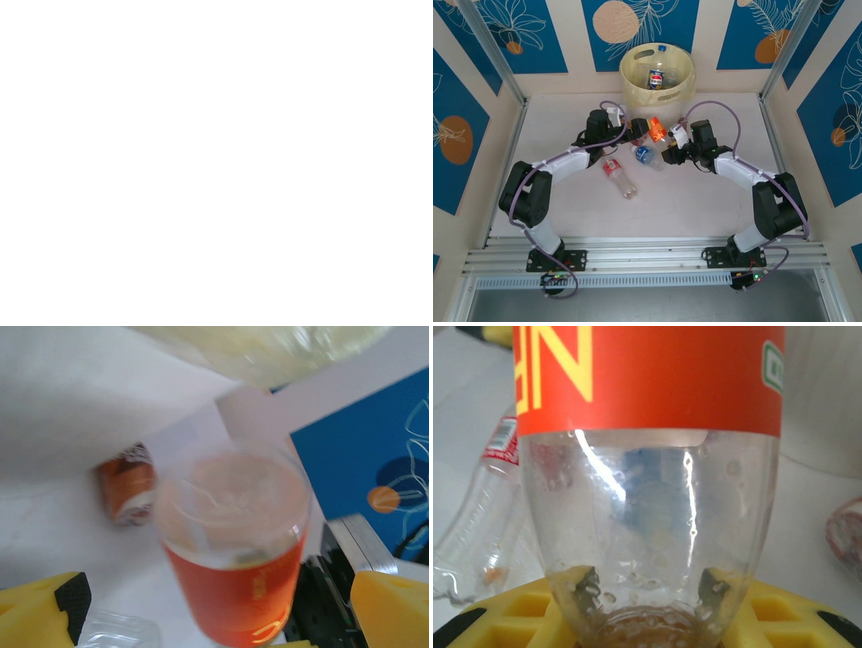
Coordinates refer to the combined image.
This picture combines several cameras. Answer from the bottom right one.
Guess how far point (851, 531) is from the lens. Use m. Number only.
0.157
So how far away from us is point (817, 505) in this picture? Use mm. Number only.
207
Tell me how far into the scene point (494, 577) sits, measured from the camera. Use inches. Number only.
9.5
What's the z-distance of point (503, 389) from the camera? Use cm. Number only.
36.9
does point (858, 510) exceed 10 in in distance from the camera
Nope
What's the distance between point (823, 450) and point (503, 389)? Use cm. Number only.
39.2
